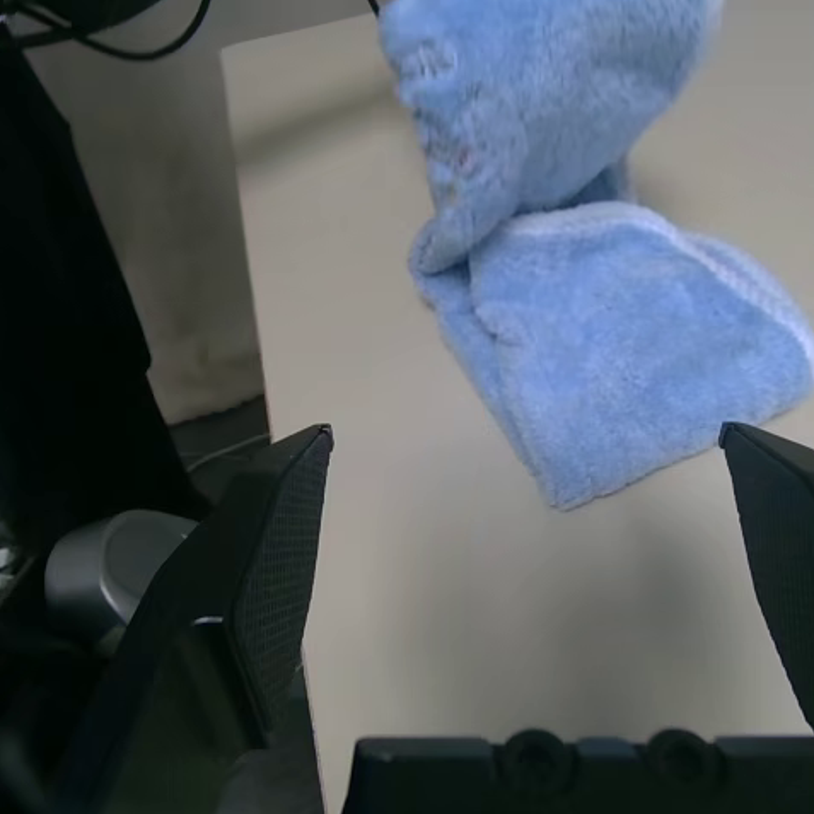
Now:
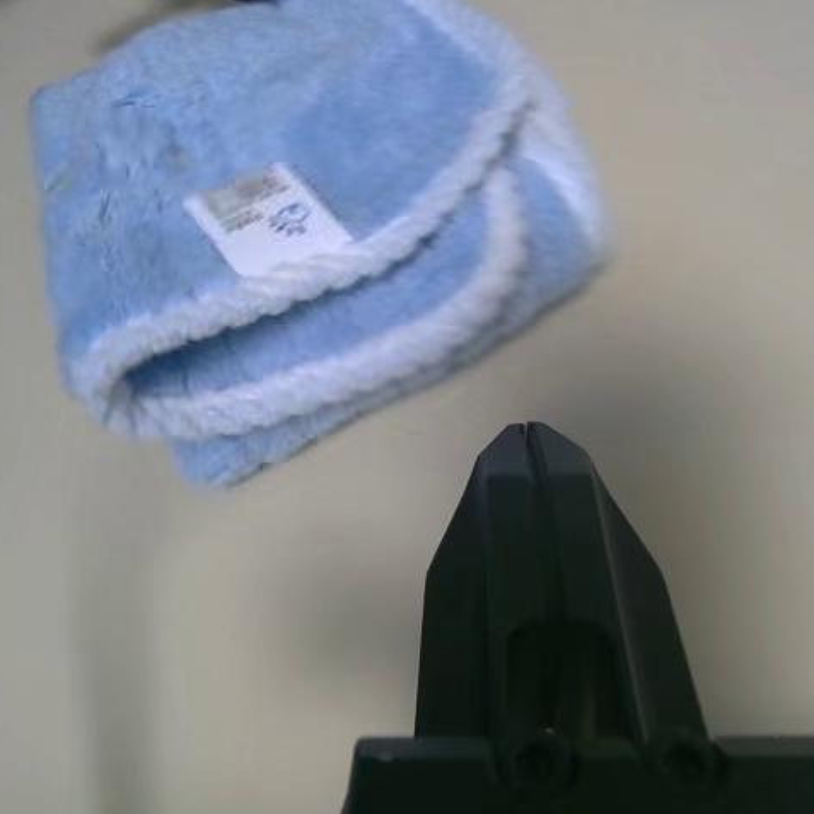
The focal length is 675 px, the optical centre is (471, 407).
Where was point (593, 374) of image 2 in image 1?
hidden
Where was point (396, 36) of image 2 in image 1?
[665, 253]
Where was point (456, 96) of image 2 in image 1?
[719, 299]
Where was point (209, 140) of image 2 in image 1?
[554, 309]
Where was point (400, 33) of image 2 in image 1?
[667, 251]
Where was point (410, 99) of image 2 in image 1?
[686, 297]
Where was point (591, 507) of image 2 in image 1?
on the gripper
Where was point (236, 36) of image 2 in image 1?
[549, 239]
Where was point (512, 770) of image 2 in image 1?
on the gripper
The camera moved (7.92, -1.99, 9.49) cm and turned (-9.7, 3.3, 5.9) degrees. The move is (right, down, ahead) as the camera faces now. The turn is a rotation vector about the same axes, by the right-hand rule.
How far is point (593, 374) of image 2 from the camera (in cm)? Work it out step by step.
Same point in image 1: hidden, so can't triangulate
Depth by eye: about 16.7 cm
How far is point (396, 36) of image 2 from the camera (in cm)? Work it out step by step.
Same point in image 1: (665, 253)
Lens distortion: small
Without the rotation = (665, 253) rotated by (9.7, -3.3, -5.9) degrees = (610, 112)
Shift in x = 610 - 396 = 214 px
Pixels from centre = 610 - 471 = 139 px
Depth = (focal length * move right - pixels from centre * move ahead) / shift = (675 * 7.92 - 139 * 9.49) / 214 = (5346 - 1319.11) / 214 = 4026.89 / 214 = 18.8 cm
